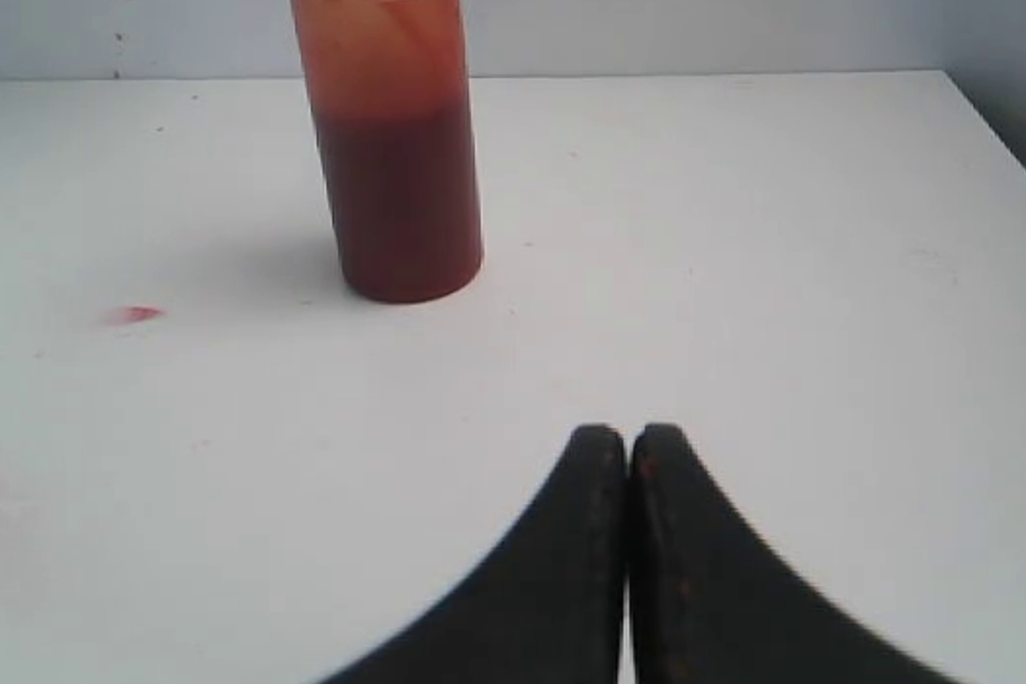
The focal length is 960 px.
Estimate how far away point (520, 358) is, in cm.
42.9
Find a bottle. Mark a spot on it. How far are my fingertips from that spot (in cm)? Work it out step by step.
Where the fingertips would meet: pixel (624, 545), depth ≈ 12.0 cm
Bottle: pixel (376, 6), depth ≈ 41.0 cm
Ahead = object depth - fingertip depth = 41.0 - 12.0 = 29.0 cm
Right of the fingertips ≈ -10.2 cm
Down from the fingertips ≈ -14.7 cm
Straight-line distance = sqrt(ahead^2 + right^2 + down^2) = sqrt(29.0^2 + (-10.2)^2 + (-14.7)^2) = 34.1 cm
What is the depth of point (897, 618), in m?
0.315
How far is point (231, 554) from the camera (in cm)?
33.8
